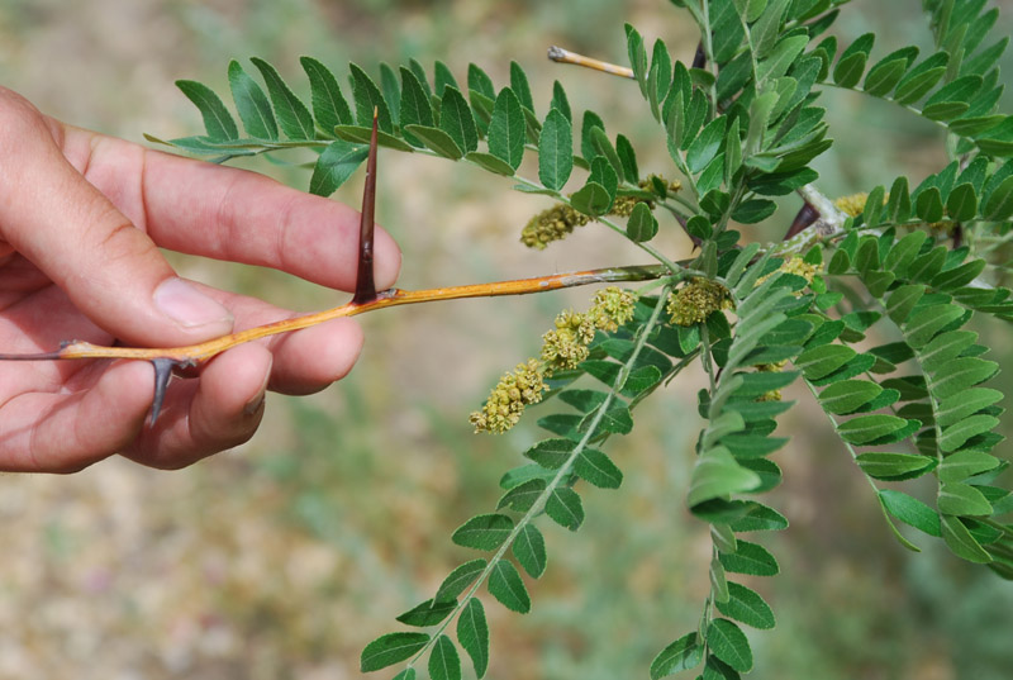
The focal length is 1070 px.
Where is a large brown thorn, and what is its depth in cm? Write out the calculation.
Pixel: (367, 224)
Edge pixels: (362, 303), (375, 108)
Span in pixels = √((375 - 362)² + (303 - 108)²) = 195 px
True span ≈ 3.2 cm
Depth = focal length × true span / span in pixels = 1070 × 3.2 / 195 = 17.6 cm
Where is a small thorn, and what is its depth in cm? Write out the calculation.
Pixel: (160, 385)
Edge pixels: (152, 427), (165, 357)
Span in pixels = √((165 - 152)² + (427 - 357)²) = 71 px
True span ≈ 1.2 cm
Depth = focal length × true span / span in pixels = 1070 × 1.2 / 71 = 18.1 cm
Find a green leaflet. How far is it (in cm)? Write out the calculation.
Pixel: (507, 129)
Edge pixels: (505, 88), (512, 169)
Span in pixels = √((512 - 505)² + (169 - 88)²) = 81 px
True span ≈ 1.4 cm
Depth = focal length × true span / span in pixels = 1070 × 1.4 / 81 = 18.5 cm
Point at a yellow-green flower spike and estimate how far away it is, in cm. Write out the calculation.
Pixel: (552, 358)
Edge pixels: (475, 431), (627, 290)
Span in pixels = √((627 - 475)² + (431 - 290)²) = 207 px
True span ≈ 3.4 cm
Depth = focal length × true span / span in pixels = 1070 × 3.4 / 207 = 17.6 cm
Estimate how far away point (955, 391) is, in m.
0.17
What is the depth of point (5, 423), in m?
0.23
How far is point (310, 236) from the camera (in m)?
0.23
